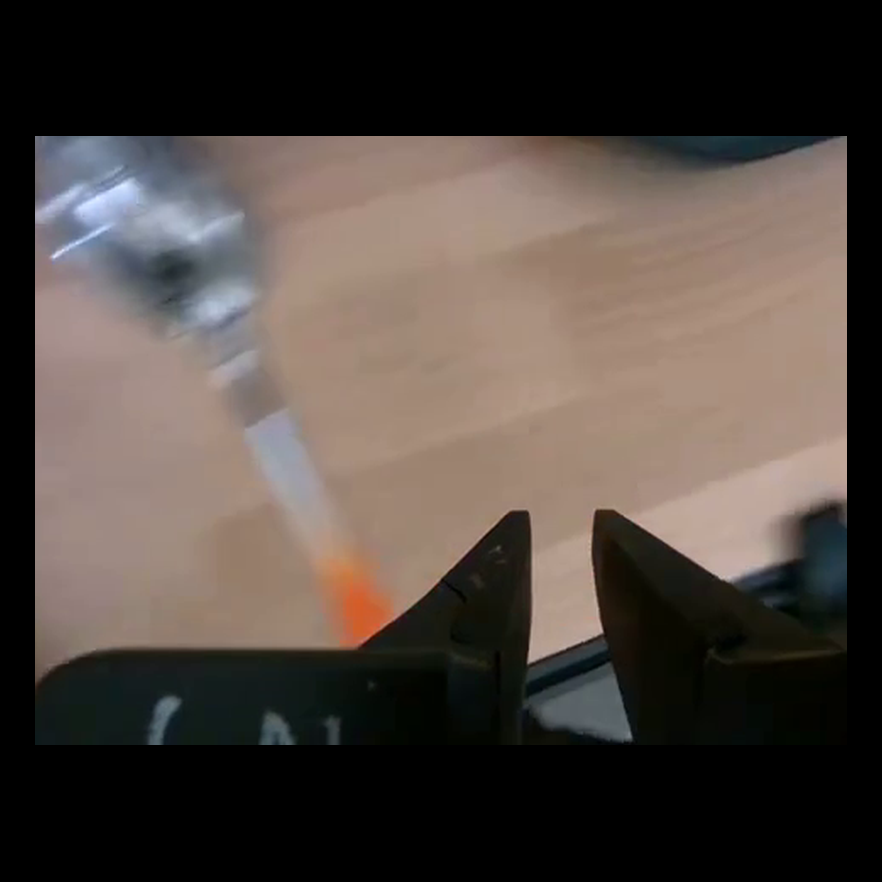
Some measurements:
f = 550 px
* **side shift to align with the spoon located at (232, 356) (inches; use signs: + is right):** -3
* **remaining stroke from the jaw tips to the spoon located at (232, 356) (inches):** 2
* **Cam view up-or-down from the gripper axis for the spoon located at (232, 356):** up
